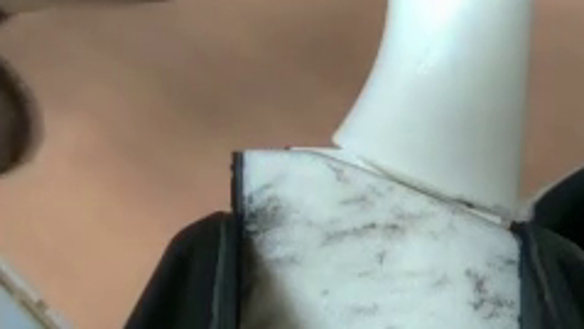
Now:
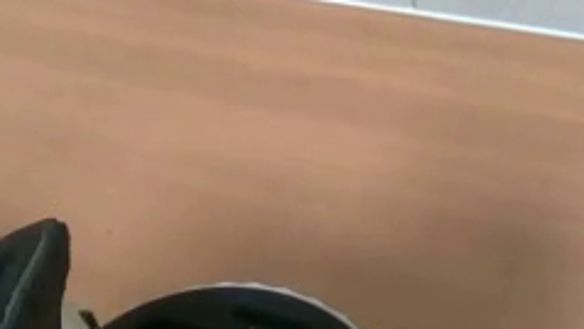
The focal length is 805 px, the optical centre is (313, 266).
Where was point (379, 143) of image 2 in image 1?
out of view
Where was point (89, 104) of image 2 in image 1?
out of view
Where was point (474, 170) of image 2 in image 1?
out of view
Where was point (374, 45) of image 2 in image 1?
out of view
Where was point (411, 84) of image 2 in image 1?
out of view
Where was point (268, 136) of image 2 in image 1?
out of view
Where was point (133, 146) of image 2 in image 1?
out of view
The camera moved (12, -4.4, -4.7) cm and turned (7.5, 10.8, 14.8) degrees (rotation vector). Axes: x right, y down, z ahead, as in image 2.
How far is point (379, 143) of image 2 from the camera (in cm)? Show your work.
Match in image 1: out of view, so can't triangulate
Depth by eye ~ 65.4 cm
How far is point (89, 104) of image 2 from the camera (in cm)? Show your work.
Match in image 1: out of view, so can't triangulate
Depth by eye ~ 76.1 cm
